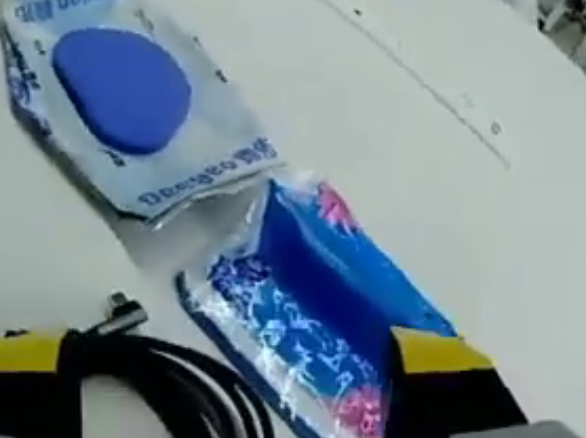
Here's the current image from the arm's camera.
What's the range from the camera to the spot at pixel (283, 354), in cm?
Around 20.9cm.
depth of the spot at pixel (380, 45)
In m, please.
Around 0.435m.
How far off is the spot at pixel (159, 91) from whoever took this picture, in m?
Around 0.259m.
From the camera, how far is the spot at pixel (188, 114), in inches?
Around 10.3in.
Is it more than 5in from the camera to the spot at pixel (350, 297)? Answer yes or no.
Yes.
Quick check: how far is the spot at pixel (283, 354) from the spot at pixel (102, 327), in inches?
Around 3.3in.
